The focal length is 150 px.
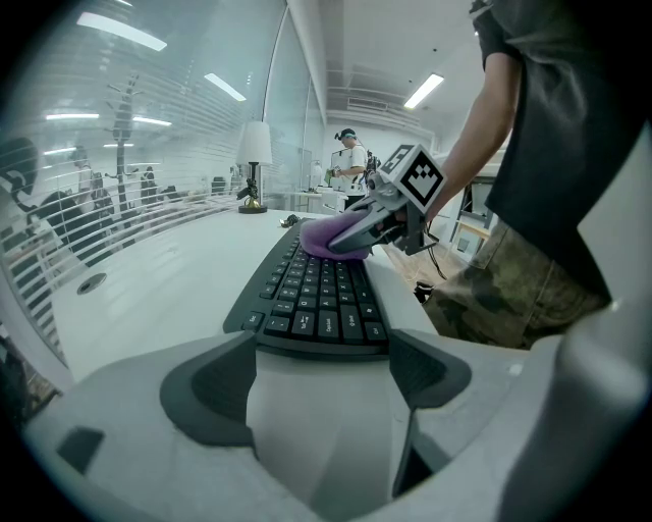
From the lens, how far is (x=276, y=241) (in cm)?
33.9

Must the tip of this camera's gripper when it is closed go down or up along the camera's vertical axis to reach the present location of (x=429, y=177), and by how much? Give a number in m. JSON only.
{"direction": "up", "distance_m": 0.157}

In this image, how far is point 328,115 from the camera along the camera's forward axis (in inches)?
115.30

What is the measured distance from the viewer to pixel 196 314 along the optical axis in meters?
0.13

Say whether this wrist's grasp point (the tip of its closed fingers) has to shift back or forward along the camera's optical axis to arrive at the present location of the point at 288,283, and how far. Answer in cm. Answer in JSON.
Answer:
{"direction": "forward", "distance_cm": 4.8}

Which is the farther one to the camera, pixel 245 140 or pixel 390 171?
pixel 245 140

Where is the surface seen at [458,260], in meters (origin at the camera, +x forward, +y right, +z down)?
(2.565, 2.699, 0.019)

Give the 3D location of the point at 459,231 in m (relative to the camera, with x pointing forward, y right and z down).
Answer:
(2.697, 2.899, -0.600)

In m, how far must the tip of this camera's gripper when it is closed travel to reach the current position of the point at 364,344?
0.02

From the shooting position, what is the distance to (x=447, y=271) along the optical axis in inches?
81.10

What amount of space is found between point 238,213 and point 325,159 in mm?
3769

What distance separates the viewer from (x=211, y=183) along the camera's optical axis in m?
0.49

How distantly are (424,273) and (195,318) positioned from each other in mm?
2360

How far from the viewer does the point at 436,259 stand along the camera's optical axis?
8.132ft

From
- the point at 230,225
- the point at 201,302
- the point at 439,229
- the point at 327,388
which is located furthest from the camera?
the point at 439,229

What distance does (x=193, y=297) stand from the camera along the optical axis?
0.485 ft

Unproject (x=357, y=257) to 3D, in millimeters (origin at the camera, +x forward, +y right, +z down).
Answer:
(235, 48, -3)

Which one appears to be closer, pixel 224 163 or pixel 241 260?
pixel 241 260

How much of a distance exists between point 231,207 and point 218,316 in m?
0.68

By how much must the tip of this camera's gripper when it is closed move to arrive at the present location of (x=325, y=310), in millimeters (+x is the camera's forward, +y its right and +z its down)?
(25, -8, -8)

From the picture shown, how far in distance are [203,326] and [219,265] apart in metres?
0.13

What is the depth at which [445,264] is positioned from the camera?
2.31 meters

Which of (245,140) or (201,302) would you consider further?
(245,140)

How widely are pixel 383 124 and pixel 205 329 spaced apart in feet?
16.03

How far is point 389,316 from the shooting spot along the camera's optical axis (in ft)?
0.52

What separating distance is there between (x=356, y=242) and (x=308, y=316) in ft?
0.43

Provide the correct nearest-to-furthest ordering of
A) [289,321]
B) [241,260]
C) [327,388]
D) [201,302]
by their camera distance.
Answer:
[327,388], [289,321], [201,302], [241,260]
